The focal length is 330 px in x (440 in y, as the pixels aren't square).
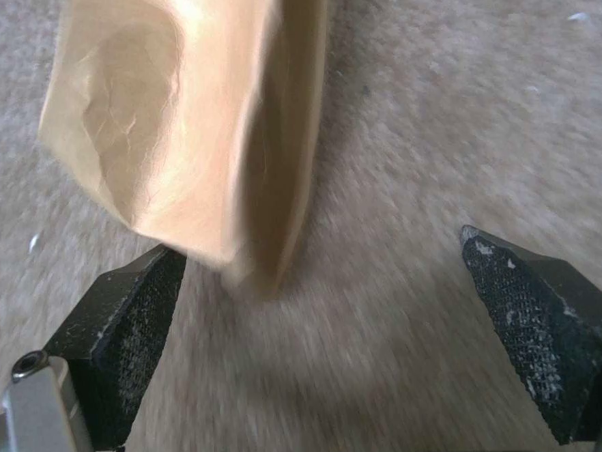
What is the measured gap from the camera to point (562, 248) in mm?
125

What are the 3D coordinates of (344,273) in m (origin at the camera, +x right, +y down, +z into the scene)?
(0.017, 0.014, 0.133)

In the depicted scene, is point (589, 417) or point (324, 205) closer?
point (589, 417)

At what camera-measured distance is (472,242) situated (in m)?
0.117

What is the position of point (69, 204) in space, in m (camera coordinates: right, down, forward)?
(-0.107, -0.007, 0.150)

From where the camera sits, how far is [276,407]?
0.122 meters

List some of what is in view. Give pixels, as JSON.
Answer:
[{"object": "scrap", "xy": [185, 125]}]

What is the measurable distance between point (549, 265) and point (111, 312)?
11.7cm

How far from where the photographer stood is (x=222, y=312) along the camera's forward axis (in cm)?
13.3

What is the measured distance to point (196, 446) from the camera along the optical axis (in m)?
0.120

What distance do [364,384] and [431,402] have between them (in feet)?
0.078

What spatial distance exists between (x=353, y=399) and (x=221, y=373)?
0.050 metres

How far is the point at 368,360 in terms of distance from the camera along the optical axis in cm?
12.4

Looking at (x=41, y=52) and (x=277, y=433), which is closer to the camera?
(x=277, y=433)

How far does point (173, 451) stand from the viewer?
12.0 centimetres

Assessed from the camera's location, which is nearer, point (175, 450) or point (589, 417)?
point (589, 417)

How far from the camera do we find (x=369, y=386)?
0.397 feet
